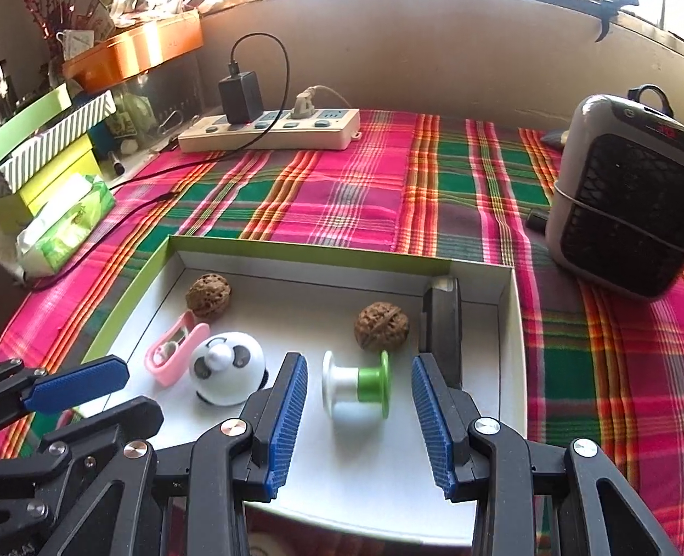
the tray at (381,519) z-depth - 127 millimetres.
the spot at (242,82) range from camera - 360 millimetres.
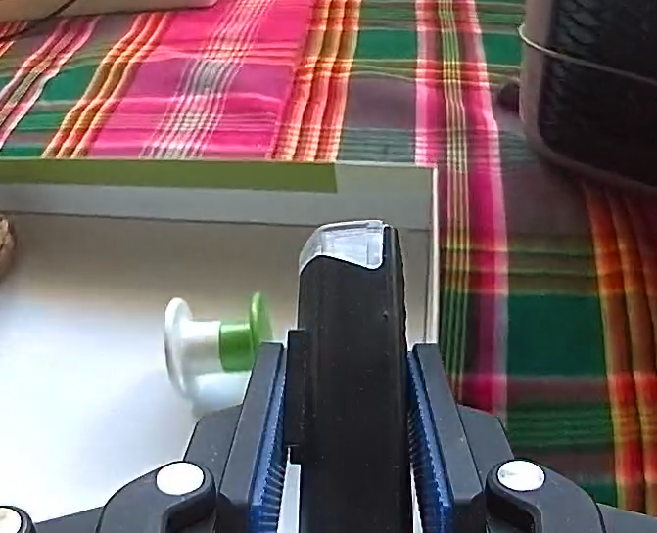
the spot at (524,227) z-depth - 238 millimetres.
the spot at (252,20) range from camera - 367 millimetres.
